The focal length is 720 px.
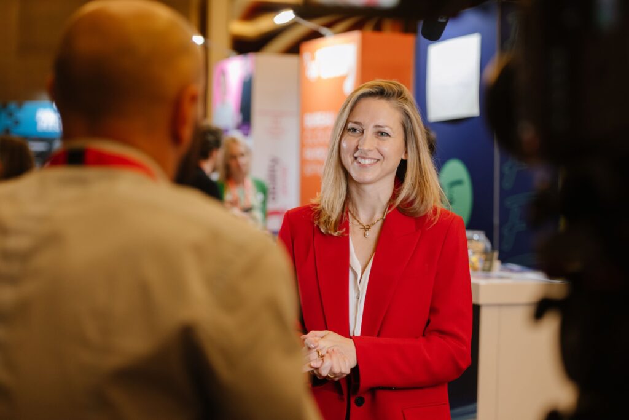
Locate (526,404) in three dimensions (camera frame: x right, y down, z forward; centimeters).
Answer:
(113, 103, 380)

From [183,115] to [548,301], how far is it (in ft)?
1.82

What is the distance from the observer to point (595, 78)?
2.29 feet

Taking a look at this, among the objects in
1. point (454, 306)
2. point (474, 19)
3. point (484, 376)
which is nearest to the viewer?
point (454, 306)

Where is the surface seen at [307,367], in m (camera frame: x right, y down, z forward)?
(-0.02, 0.46, 2.09)

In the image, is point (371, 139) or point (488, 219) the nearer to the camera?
point (371, 139)

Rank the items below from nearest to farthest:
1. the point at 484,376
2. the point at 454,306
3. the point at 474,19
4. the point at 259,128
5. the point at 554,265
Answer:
the point at 554,265 < the point at 454,306 < the point at 484,376 < the point at 474,19 < the point at 259,128

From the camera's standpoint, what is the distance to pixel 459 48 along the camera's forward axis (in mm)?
6008

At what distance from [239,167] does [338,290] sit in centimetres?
474

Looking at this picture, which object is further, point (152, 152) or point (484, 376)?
point (484, 376)

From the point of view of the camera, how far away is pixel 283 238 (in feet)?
8.00

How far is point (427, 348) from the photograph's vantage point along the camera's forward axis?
7.14 feet

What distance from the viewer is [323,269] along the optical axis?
2309 millimetres

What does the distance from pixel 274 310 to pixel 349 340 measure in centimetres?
121

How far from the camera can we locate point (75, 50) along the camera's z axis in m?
1.01

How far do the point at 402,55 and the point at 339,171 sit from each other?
4.41 metres

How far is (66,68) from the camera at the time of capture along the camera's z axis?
1.02 m

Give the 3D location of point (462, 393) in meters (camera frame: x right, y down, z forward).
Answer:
(0.78, 0.97, 3.79)

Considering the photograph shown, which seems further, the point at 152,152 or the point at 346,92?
the point at 346,92

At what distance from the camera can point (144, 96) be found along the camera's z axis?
1.00 m

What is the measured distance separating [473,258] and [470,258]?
0.02 meters

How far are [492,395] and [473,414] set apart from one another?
14 centimetres

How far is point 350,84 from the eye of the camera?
6805 millimetres
